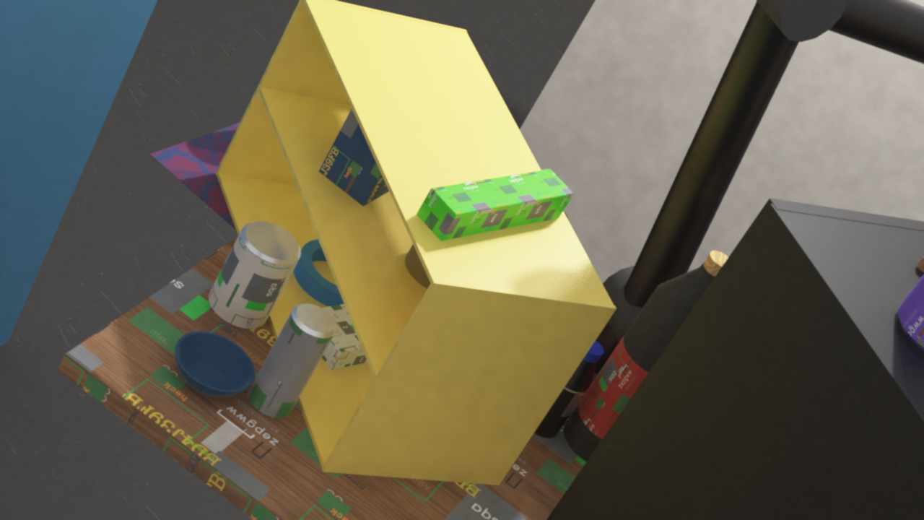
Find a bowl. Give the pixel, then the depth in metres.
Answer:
[213, 364], 2.146 metres

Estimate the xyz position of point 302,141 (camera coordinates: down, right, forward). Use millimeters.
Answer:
(-144, -193, 2313)

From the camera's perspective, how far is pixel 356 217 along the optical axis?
88.20 inches

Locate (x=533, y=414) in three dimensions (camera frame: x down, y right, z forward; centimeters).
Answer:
(17.4, 8.0, 215.0)

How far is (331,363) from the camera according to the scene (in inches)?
87.85

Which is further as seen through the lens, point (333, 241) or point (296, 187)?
point (296, 187)

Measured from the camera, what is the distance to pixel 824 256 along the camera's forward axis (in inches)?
74.35

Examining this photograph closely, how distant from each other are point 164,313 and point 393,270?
0.872 ft

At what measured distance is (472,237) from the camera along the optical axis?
204.8 cm

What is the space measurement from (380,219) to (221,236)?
124.5 centimetres

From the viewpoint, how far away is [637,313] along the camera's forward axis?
2354mm

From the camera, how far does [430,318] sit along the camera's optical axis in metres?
1.984

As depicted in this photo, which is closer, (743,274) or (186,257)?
(743,274)

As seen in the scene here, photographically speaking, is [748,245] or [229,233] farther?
[229,233]

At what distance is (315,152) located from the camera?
2.308 meters

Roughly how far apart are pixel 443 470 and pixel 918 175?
1.488 metres

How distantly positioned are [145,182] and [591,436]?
1.419 meters

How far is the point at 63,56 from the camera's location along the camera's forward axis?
2489 mm
